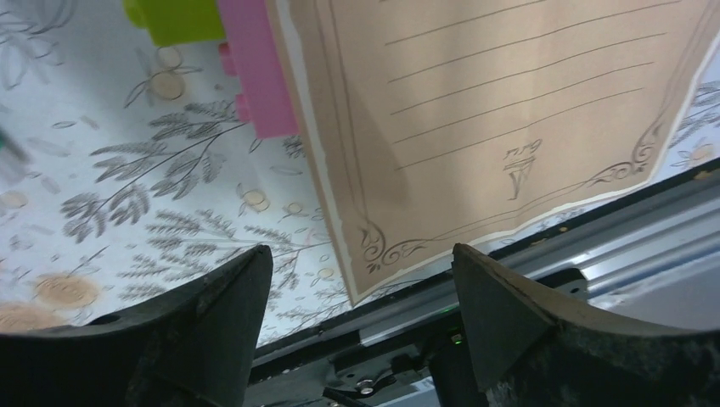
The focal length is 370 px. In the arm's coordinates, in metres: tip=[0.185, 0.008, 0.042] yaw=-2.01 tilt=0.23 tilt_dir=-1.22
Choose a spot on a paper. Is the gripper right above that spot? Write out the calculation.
Paper: pixel (488, 116)
Going straight down, the gripper lands at: (358, 237)
Offset right in the picture ≈ 0.058 m
Offset up in the picture ≈ 0.042 m
Picture right, in the arm's axes = (cos(yaw), sin(yaw)) = (cos(-2.01), sin(-2.01)) = (-0.425, -0.905)
Picture up, in the arm's axes = (-sin(yaw), cos(yaw)) = (0.905, -0.425)
Move = offset right · picture right + offset up · picture up = 0.058 · (-0.425, -0.905) + 0.042 · (0.905, -0.425) = (0.013, -0.070) m
New position = tip + move = (0.185, 0.008) + (0.013, -0.070) = (0.198, -0.062) m
Distance to move = √(0.013² + (-0.070)²) = 0.071 m
Lined up (within 0.02 m)? 0.071 ≥ 0.02, so no
